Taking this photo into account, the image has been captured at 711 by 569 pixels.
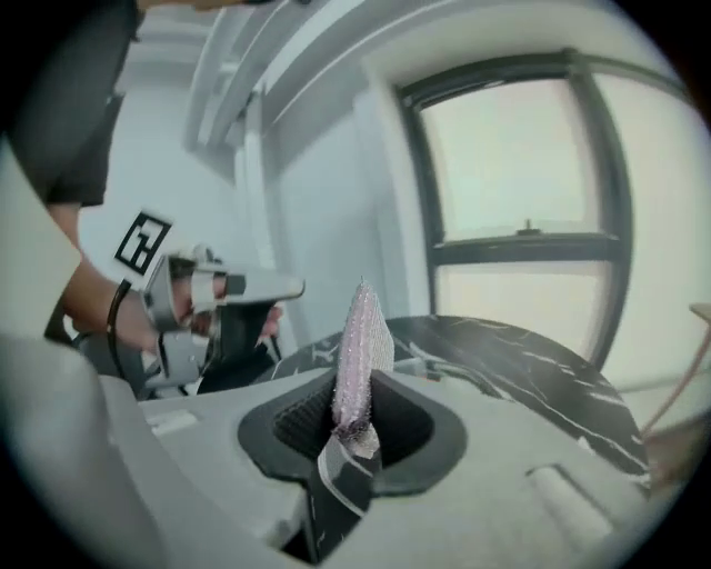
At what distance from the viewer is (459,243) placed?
0.683 m

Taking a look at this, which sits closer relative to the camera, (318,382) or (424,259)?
(318,382)

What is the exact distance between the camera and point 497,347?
12.66 inches

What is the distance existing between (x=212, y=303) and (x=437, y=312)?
874 mm

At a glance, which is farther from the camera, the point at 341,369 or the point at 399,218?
the point at 399,218

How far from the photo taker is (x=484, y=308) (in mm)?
721

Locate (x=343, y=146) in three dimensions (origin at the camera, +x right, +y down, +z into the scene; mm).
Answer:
(-56, -570, 569)

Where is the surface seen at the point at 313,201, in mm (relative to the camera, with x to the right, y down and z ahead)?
(-214, -410, 758)

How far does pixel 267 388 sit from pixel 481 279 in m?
0.901

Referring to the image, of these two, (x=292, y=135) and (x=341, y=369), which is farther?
(x=292, y=135)

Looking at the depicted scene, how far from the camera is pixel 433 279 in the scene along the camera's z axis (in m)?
0.759

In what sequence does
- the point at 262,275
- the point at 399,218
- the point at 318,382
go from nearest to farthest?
the point at 318,382, the point at 262,275, the point at 399,218

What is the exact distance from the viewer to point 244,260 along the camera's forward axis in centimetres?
108.0

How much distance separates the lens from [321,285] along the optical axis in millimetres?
889

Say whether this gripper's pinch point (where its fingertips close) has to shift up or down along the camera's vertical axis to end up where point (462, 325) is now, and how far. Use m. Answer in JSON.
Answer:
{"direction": "down", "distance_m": 0.069}

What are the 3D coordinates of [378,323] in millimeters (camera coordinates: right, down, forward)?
(16, 29, 122)

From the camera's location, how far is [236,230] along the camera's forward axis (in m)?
1.028

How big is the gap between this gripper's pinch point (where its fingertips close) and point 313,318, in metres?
0.974

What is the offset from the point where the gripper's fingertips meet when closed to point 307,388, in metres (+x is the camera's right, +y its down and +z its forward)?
(-0.017, -0.003, -0.034)

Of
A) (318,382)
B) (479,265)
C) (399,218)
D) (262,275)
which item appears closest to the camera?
(318,382)

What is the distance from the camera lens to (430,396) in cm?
6.3

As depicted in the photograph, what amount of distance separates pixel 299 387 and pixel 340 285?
73.3 cm

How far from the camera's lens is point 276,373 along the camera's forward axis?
0.406m

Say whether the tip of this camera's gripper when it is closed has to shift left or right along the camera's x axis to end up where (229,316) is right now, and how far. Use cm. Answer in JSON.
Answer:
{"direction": "left", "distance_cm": 12.3}

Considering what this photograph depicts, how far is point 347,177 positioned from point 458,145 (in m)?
0.559

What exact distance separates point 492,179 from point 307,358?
102.4cm

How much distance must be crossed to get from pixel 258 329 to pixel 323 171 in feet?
2.488
